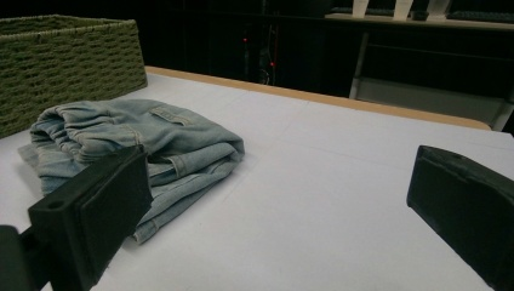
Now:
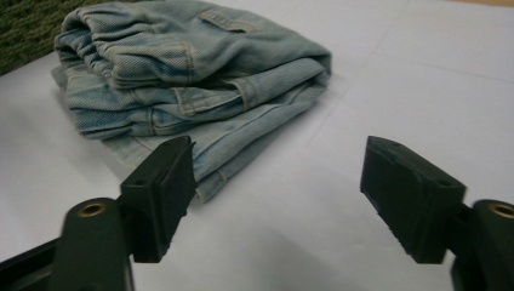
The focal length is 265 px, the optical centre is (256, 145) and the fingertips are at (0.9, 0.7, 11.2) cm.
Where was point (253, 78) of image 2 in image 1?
[184, 155]
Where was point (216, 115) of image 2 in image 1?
[155, 181]
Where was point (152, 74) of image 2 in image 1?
[109, 152]
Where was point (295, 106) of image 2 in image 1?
[214, 175]
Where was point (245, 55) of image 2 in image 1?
[178, 140]
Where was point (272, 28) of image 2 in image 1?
[201, 122]
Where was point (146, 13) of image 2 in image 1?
[108, 109]
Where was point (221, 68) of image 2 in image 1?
[161, 149]
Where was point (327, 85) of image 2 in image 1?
[241, 161]
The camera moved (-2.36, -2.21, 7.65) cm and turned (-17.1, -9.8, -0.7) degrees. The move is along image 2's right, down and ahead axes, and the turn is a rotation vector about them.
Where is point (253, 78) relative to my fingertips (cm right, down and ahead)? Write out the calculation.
In image 1: (184, 155)
Lens distortion: small
Corrected for the turn = (184, 155) rotated by (17.1, 9.8, 0.7) degrees = (230, 74)
Disparity in x = 230 - 253 = -23 px
Pixels from centre = 230 - 256 = -26 px
Depth = (focal length · move right - pixels from centre · move ahead) / disparity = (265 · (-2.36) - (-26) · 7.65) / (-23) = (-625.4 - (-198.9)) / (-23) = -426.5 / (-23) = 18.5 cm
Right of the camera = (x - centre x) · depth / focal length = (253 - 256) · 18.5 / 265 = -0.2 cm
Down from the camera = (y - centre y) · depth / focal length = (78 - 145) · 18.5 / 265 = -4.7 cm
From the fingertips = (right, down, depth) - fingertips = (-0.2, -4.7, 18.5) - (0.9, 0.7, 11.2) = (-1.1, -5.4, 7.3) cm
Is that point where the fingertips would close? no
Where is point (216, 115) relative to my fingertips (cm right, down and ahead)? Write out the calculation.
In image 1: (155, 181)
Lens distortion: small
Corrected for the turn = (155, 181) rotated by (17.1, 9.8, 0.7) degrees = (204, 100)
Disparity in y = 100 - 115 = -15 px
Pixels from centre = 100 - 145 = -45 px
Depth = (focal length · move down - pixels from centre · move ahead) / disparity = (265 · (-2.21) - (-45) · 7.65) / (-15) = (-585.65 - (-344.25)) / (-15) = -241.4 / (-15) = 16.1 cm
Right of the camera = (x - centre x) · depth / focal length = (216 - 256) · 16.1 / 265 = -2.4 cm
Down from the camera = (y - centre y) · depth / focal length = (115 - 145) · 16.1 / 265 = -1.8 cm
From the fingertips = (right, down, depth) - fingertips = (-2.4, -1.8, 16.1) - (0.9, 0.7, 11.2) = (-3.3, -2.5, 4.9) cm
Is that point where the fingertips would close? no
